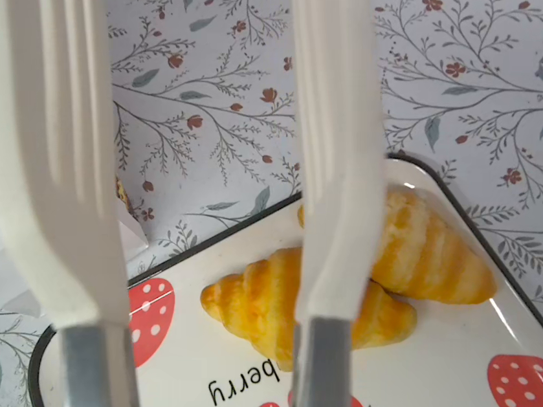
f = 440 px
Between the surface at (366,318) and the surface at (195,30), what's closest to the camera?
surface at (366,318)
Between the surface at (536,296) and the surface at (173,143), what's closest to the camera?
surface at (536,296)
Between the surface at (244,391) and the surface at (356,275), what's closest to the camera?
surface at (356,275)
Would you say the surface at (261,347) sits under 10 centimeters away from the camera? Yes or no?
No.
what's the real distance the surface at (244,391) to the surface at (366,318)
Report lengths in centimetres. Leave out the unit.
10.2
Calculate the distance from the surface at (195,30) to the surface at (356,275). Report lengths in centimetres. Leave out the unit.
44.9
